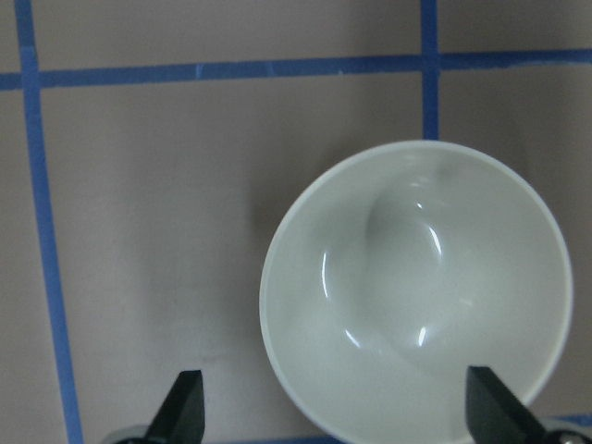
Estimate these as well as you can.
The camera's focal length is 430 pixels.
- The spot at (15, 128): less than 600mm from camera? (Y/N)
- Y.
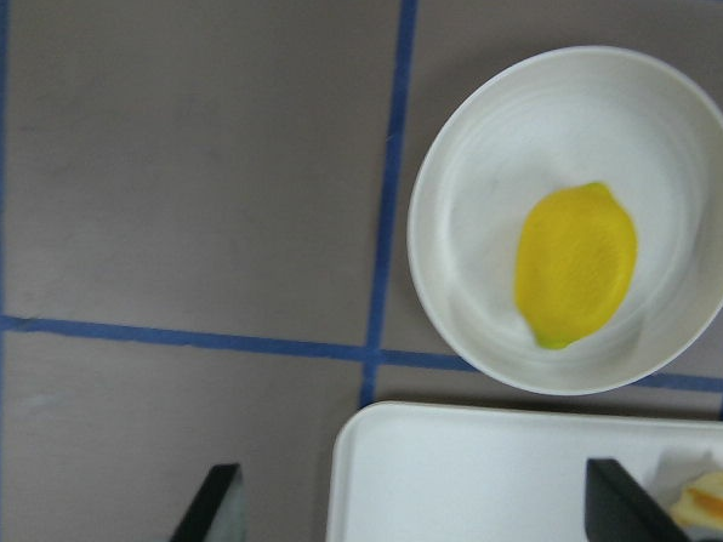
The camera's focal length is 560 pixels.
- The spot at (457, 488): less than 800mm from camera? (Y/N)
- Y.
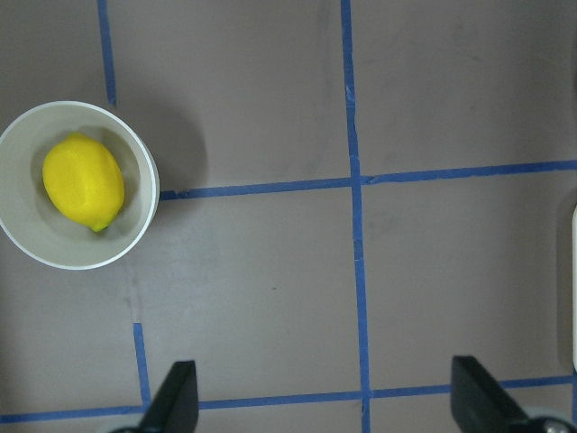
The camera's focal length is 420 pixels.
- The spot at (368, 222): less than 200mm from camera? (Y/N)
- N.
